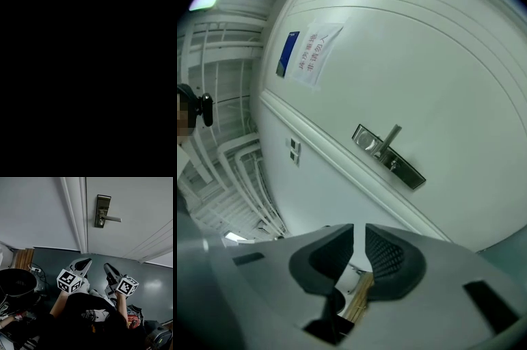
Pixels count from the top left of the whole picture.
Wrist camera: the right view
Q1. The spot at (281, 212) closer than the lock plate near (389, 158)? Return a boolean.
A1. false

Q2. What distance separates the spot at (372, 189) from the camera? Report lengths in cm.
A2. 46.6 centimetres

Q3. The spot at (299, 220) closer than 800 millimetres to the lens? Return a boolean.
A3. false

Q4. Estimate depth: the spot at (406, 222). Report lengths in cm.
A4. 45.3 centimetres

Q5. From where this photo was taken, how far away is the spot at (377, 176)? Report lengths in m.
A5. 0.440 metres

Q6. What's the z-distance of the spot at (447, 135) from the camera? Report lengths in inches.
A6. 9.1 inches

